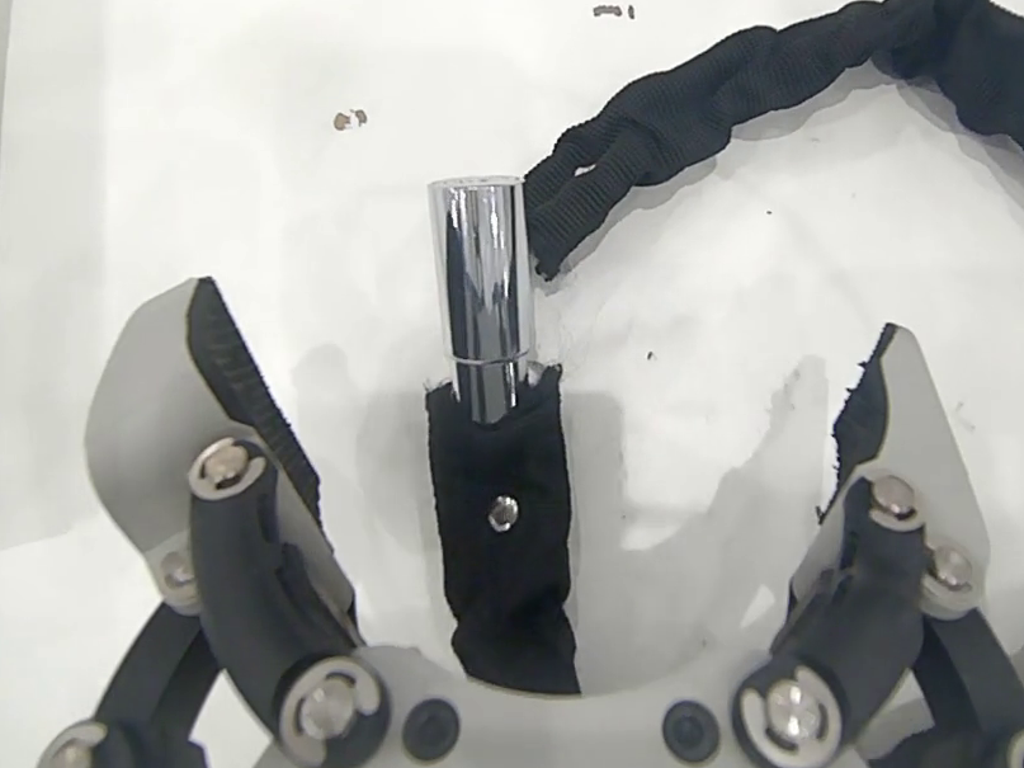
Grasp planning: width of the chrome lock cylinder in cm?
1.7 cm

What's the overall length of the chrome lock cylinder in cm?
4.7 cm

